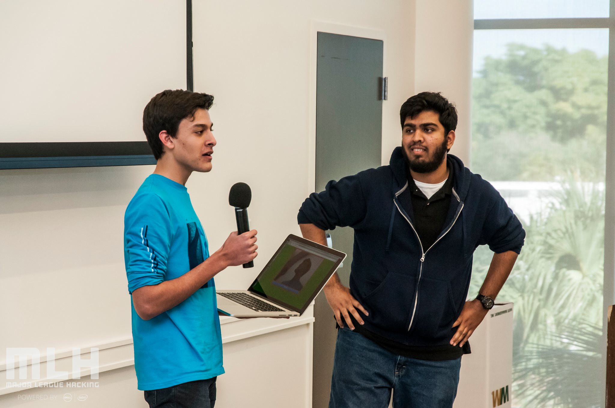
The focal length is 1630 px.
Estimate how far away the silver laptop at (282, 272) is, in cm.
496.6
